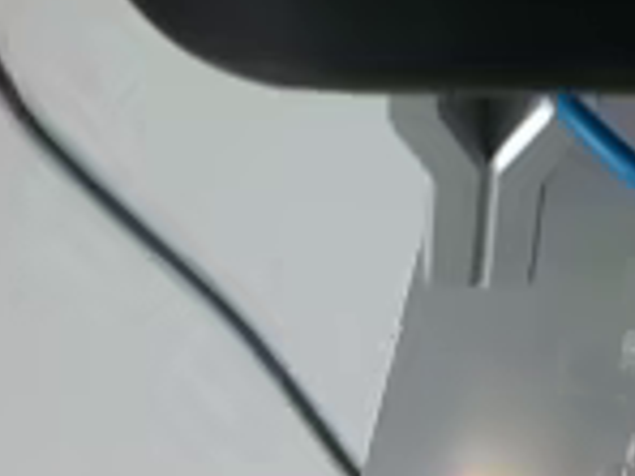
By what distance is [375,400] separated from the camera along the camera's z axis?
272 millimetres

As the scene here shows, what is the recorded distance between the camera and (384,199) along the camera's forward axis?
0.954 ft

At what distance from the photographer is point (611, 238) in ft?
0.85

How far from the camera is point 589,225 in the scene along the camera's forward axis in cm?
26.1

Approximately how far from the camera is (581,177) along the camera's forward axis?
267mm

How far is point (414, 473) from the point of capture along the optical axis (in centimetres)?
25.3

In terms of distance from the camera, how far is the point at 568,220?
0.866 feet

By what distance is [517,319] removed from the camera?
259 mm
